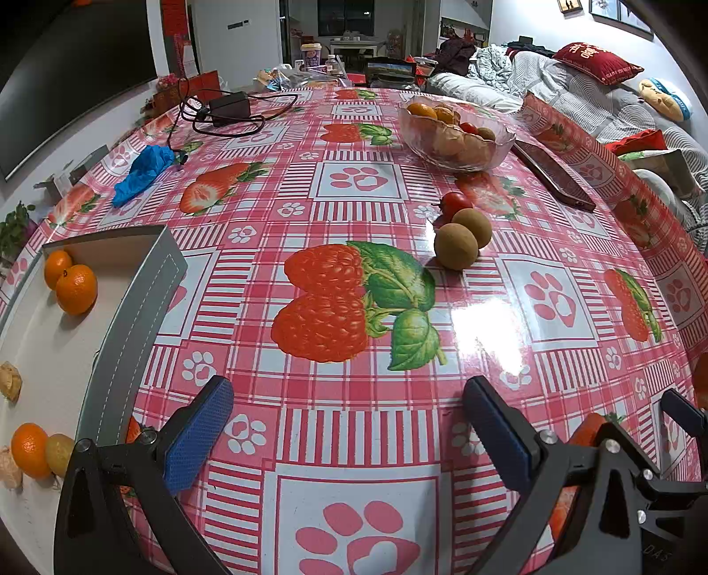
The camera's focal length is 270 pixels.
1. Report the depth value at point (337, 469). Measure in cm. No need to be exact.
9 cm.
2. How far is point (243, 162) from me, looking through this camera, in cm? No need to be exact.
Roughly 24 cm.
3. Tell me how far into the scene point (462, 491) sits, measured from the camera. Measure in cm. No need to be exact.
Roughly 8 cm.
4. Estimate how far from the lens point (348, 186) is. Measure in cm. No need to be exact.
Close to 20 cm.
5. Of point (240, 150) and point (390, 470), is the latter farther from the camera? True or false?
False.
6. I'd like the distance from the camera to point (409, 256). Measure in cm. No need to be exact.
About 16 cm from the camera.
